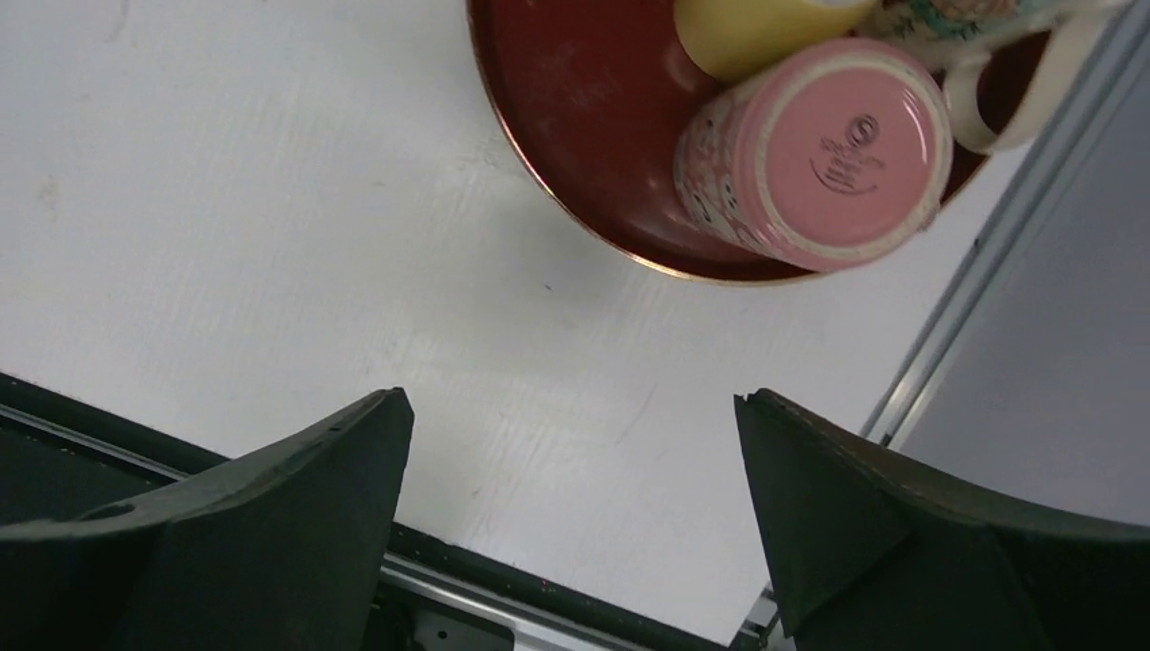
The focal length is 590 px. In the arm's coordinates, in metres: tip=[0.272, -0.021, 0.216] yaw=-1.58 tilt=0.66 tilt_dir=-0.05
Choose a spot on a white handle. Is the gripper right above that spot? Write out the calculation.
White handle: pixel (1000, 141)
Spot straight below the gripper: (563, 284)
Error right in the image ≈ 0.210 m
Error up in the image ≈ 0.077 m
Image right, in the arm's axes = (cos(yaw), sin(yaw)) = (cos(-1.58), sin(-1.58)) = (-0.009, -1.000)
Image up, in the arm's axes = (-sin(yaw), cos(yaw)) = (1.000, -0.009)
Move = error right × image right + error up × image up = 0.210 × (-0.009, -1.000) + 0.077 × (1.000, -0.009) = (0.075, -0.211) m
New position = tip + move = (0.272, -0.021) + (0.075, -0.211) = (0.347, -0.232) m
Distance to move = √(0.075² + (-0.211)²) = 0.224 m
Lined up (within 0.02 m)? 0.224 ≥ 0.02, so no
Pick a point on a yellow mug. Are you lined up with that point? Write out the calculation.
Yellow mug: pixel (741, 34)
Spot straight below the gripper: (563, 284)
Error right in the image ≈ 0.080 m
Error up in the image ≈ 0.122 m
Image right, in the arm's axes = (cos(yaw), sin(yaw)) = (cos(-1.58), sin(-1.58)) = (-0.009, -1.000)
Image up, in the arm's axes = (-sin(yaw), cos(yaw)) = (1.000, -0.009)
Move = error right × image right + error up × image up = 0.080 × (-0.009, -1.000) + 0.122 × (1.000, -0.009) = (0.121, -0.081) m
New position = tip + move = (0.272, -0.021) + (0.121, -0.081) = (0.393, -0.102) m
Distance to move = √(0.121² + (-0.081)²) = 0.146 m
Lined up (within 0.02 m)? 0.146 ≥ 0.02, so no
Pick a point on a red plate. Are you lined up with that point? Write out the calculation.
Red plate: pixel (597, 84)
Spot straight below the gripper: (563, 284)
Error right in the image ≈ 0.019 m
Error up in the image ≈ 0.110 m
Image right, in the arm's axes = (cos(yaw), sin(yaw)) = (cos(-1.58), sin(-1.58)) = (-0.009, -1.000)
Image up, in the arm's axes = (-sin(yaw), cos(yaw)) = (1.000, -0.009)
Move = error right × image right + error up × image up = 0.019 × (-0.009, -1.000) + 0.110 × (1.000, -0.009) = (0.110, -0.020) m
New position = tip + move = (0.272, -0.021) + (0.110, -0.020) = (0.382, -0.041) m
Distance to move = √(0.110² + (-0.020)²) = 0.112 m
Lined up (within 0.02 m)? 0.112 ≥ 0.02, so no
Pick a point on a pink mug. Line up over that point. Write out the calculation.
Pink mug: pixel (813, 155)
Spot straight below the gripper: (563, 284)
Error right in the image ≈ 0.093 m
Error up in the image ≈ 0.066 m
Image right, in the arm's axes = (cos(yaw), sin(yaw)) = (cos(-1.58), sin(-1.58)) = (-0.009, -1.000)
Image up, in the arm's axes = (-sin(yaw), cos(yaw)) = (1.000, -0.009)
Move = error right × image right + error up × image up = 0.093 × (-0.009, -1.000) + 0.066 × (1.000, -0.009) = (0.065, -0.094) m
New position = tip + move = (0.272, -0.021) + (0.065, -0.094) = (0.337, -0.115) m
Distance to move = √(0.065² + (-0.094)²) = 0.114 m
Lined up before the move (within 0.02 m)? 0.114 ≥ 0.02, so no
